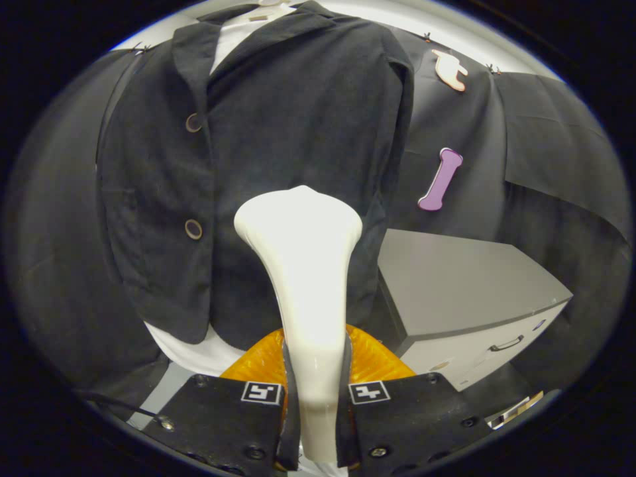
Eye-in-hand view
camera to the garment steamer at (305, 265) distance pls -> 0.125 metres
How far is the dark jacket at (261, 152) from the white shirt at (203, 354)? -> 0.345 metres
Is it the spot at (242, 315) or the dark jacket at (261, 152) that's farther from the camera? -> The spot at (242, 315)
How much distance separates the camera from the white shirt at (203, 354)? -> 0.257 metres
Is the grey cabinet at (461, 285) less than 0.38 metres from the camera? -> Yep
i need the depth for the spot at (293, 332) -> 0.110 metres
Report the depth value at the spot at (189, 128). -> 0.158 metres
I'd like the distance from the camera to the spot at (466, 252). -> 0.377 metres
